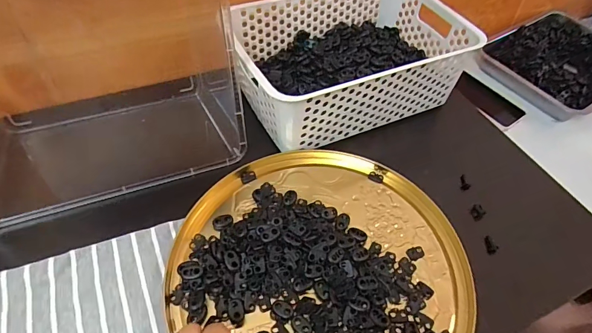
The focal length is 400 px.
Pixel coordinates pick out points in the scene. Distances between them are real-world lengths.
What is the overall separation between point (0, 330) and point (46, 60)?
1.064ft

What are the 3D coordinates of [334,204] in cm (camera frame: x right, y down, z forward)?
(4.5, 4.3, 45.4)

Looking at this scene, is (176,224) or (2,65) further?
(2,65)

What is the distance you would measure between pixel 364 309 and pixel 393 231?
0.101 m

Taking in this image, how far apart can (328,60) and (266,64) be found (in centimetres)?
9.5

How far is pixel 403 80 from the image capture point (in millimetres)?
484

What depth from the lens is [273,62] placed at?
58.5cm

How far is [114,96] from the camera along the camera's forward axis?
565 millimetres

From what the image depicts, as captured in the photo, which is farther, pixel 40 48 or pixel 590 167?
pixel 590 167

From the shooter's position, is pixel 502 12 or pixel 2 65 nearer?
pixel 2 65

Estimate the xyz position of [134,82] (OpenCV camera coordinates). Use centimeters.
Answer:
(-23.3, -12.2, 57.5)

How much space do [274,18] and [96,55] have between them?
24.8 cm

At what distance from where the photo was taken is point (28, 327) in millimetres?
365

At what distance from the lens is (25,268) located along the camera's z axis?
0.392 meters

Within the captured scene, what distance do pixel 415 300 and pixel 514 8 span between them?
2.512ft

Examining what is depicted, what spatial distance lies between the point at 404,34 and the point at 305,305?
1.514 feet

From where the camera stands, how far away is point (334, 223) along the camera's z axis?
1.422 ft

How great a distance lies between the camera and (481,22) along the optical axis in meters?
0.831

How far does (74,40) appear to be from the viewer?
513mm

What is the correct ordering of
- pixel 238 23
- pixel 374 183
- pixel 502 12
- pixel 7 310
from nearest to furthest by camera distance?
pixel 7 310 → pixel 374 183 → pixel 238 23 → pixel 502 12

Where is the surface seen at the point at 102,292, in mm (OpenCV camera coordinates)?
(-184, 120, 386)

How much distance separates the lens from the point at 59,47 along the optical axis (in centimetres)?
50.9

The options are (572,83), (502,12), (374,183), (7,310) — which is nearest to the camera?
(7,310)
